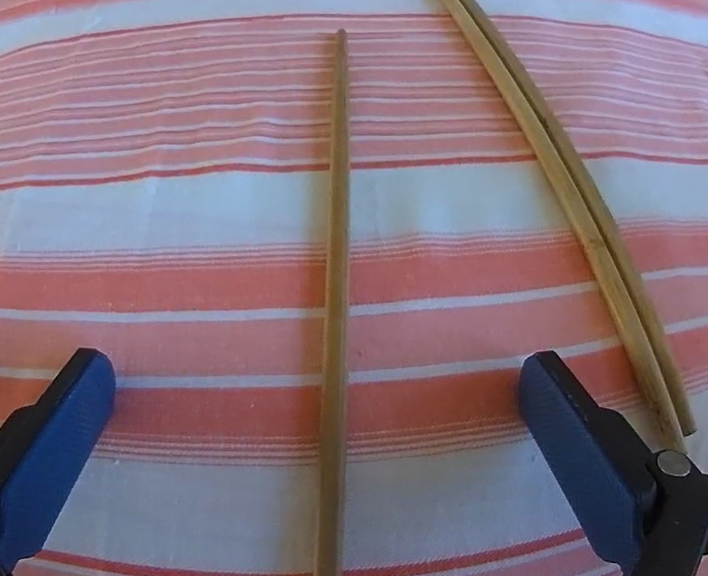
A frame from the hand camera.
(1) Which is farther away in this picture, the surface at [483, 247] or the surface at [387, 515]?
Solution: The surface at [483, 247].
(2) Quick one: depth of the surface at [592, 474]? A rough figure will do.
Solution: 8 cm.
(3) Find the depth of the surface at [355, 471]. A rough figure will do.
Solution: 10 cm.
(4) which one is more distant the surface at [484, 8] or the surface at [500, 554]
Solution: The surface at [484, 8].
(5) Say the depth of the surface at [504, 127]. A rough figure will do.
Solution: 15 cm.
